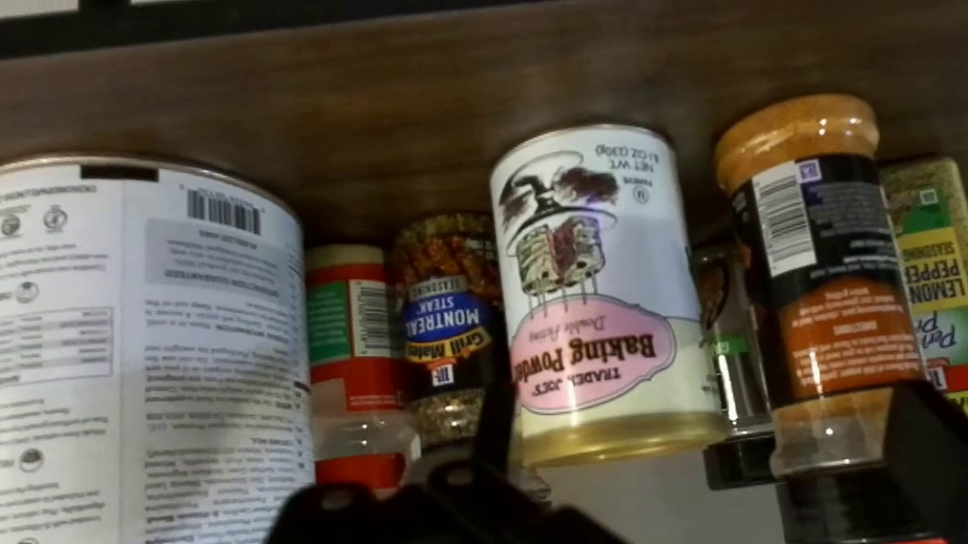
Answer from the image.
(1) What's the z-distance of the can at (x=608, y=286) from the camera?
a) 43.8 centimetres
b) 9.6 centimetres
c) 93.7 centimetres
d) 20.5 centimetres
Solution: d)
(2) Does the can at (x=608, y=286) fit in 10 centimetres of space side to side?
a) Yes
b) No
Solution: a)
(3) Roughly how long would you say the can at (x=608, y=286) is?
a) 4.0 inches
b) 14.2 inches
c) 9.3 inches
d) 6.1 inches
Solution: a)
